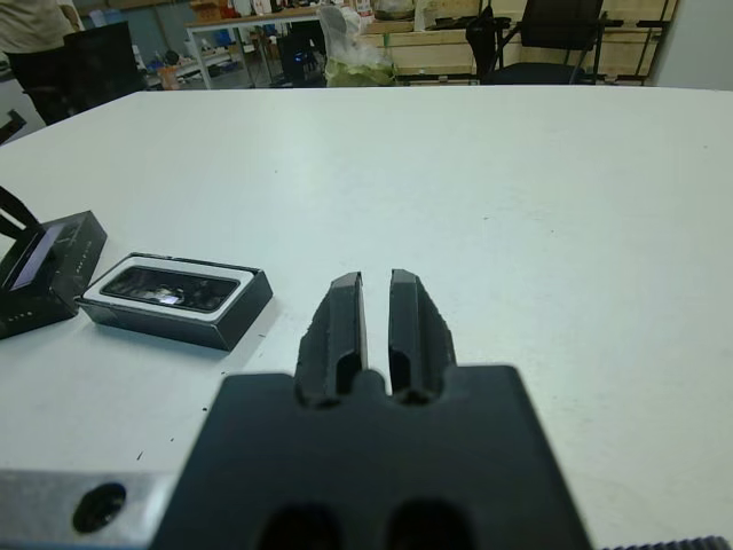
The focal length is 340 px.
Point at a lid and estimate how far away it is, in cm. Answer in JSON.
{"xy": [40, 269], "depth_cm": 22.3}
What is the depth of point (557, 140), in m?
0.366
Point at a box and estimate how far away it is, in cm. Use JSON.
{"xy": [183, 321], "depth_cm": 18.1}
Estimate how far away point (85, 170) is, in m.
0.429
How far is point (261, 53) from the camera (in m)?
3.434
